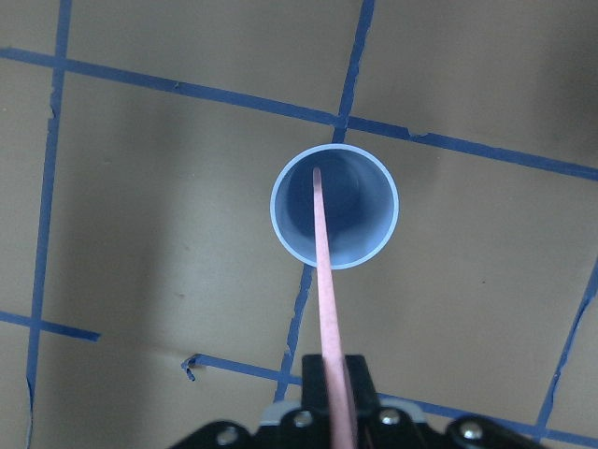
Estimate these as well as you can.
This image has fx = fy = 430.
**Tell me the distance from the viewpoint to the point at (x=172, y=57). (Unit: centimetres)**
around 35.4cm

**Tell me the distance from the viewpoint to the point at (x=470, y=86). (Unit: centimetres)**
around 34.7cm

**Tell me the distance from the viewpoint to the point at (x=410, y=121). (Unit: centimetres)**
around 35.5cm

